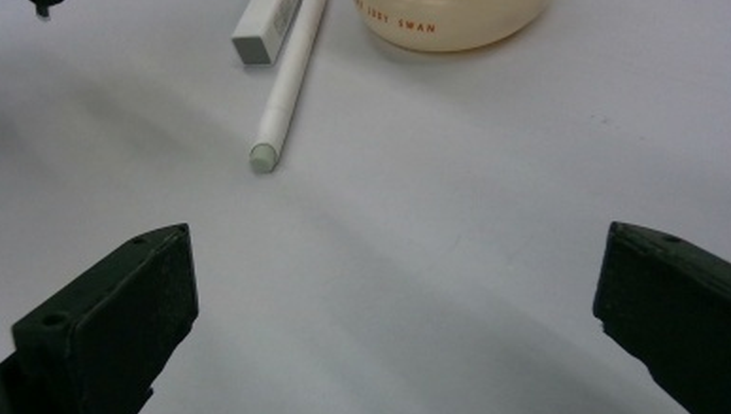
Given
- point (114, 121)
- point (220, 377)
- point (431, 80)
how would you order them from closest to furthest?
point (220, 377) → point (431, 80) → point (114, 121)

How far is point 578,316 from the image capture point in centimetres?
12.6

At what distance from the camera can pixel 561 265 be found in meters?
0.136

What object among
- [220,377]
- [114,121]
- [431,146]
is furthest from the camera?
[114,121]

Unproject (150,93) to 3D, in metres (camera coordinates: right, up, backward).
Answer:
(-0.122, 0.064, -0.228)

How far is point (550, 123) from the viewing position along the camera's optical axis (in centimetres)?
17.0

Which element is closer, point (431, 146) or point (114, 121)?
point (431, 146)

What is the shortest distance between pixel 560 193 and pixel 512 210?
0.061 feet

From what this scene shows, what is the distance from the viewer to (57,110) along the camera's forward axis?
234 mm

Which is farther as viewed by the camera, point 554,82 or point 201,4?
point 201,4

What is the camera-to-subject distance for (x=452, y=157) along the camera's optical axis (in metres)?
0.168

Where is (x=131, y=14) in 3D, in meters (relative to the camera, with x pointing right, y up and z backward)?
(-0.167, 0.137, -0.287)

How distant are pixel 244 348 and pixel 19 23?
13.43 inches

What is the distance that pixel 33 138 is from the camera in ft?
0.730

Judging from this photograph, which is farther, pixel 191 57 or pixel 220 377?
pixel 191 57

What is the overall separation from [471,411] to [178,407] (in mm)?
91

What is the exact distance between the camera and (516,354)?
12.3cm

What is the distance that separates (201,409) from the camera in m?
0.127

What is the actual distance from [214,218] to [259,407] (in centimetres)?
7.9

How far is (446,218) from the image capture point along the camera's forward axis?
15.3cm

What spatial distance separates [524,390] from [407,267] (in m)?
0.051

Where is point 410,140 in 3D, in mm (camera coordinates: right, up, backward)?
(19, 28, -177)

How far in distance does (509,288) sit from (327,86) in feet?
0.430
